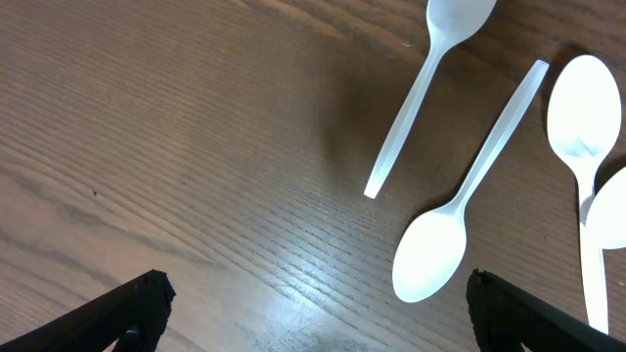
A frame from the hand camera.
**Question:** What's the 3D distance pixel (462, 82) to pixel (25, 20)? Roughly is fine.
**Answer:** 13 inches

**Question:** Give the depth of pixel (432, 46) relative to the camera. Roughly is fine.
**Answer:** 8 inches

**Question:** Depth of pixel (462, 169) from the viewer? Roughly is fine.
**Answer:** 8 inches

